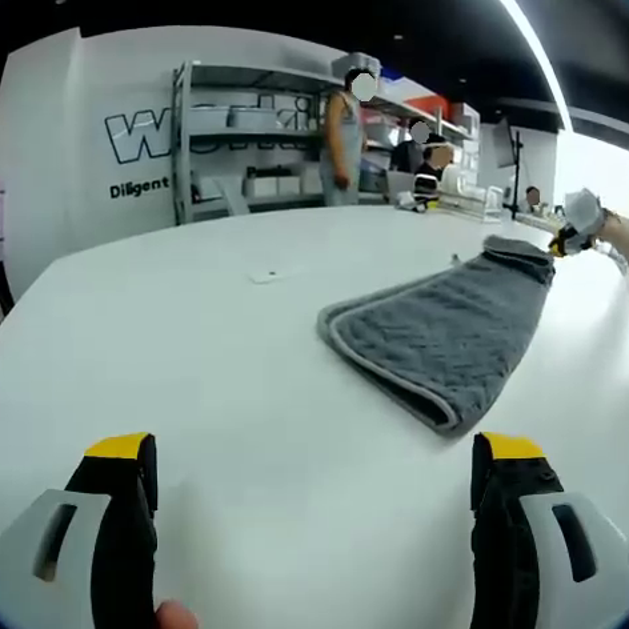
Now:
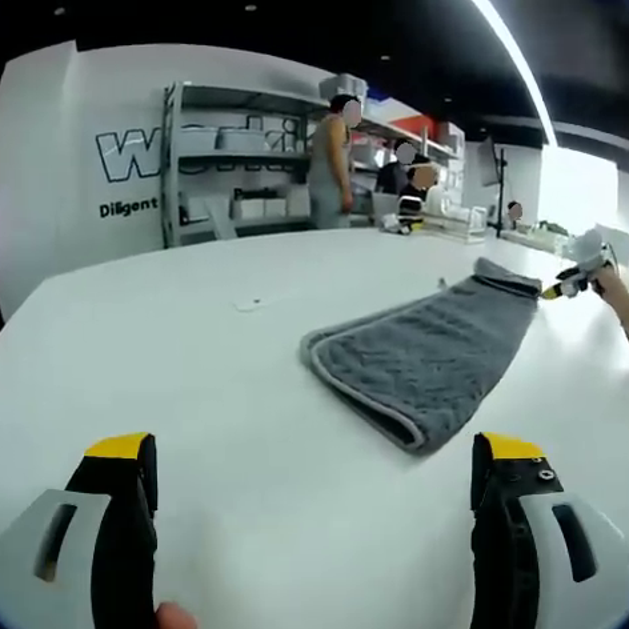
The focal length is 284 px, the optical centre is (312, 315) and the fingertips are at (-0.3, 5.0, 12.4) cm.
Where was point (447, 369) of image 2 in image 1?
[472, 345]
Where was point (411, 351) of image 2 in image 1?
[433, 326]
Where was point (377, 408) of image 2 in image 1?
[406, 386]
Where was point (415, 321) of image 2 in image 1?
[433, 296]
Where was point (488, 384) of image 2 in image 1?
[513, 361]
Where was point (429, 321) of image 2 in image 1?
[448, 296]
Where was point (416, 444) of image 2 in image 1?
[449, 424]
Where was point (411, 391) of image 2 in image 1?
[440, 368]
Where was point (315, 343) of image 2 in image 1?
[333, 317]
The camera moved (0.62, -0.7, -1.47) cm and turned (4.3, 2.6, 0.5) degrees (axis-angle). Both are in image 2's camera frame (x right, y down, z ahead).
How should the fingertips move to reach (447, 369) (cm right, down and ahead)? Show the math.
In image 1: (472, 345)
Lens distortion: too large to triangulate
Depth ≈ 24.3 cm
Right of the camera ≈ 12.7 cm
Down from the camera ≈ 5.1 cm
From the fingertips = (right, down, depth) - fingertips = (12.7, 5.1, 24.3) - (-0.3, 5.0, 12.4) = (13.0, 0.1, 11.9) cm
Between the fingers? no
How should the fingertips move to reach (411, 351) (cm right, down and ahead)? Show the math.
In image 1: (433, 326)
Lens distortion: small
With the camera's turn undone = (433, 326) rotated by (-4.3, -2.6, -0.5) degrees = (419, 346)
Parallax in x = 419 - 411 = 8 px, too small to triangulate
Depth ≈ 27.4 cm
Right of the camera ≈ 10.0 cm
Down from the camera ≈ 3.6 cm
From the fingertips = (right, down, depth) - fingertips = (10.0, 3.6, 27.4) - (-0.3, 5.0, 12.4) = (10.3, -1.4, 15.0) cm
Between the fingers? no
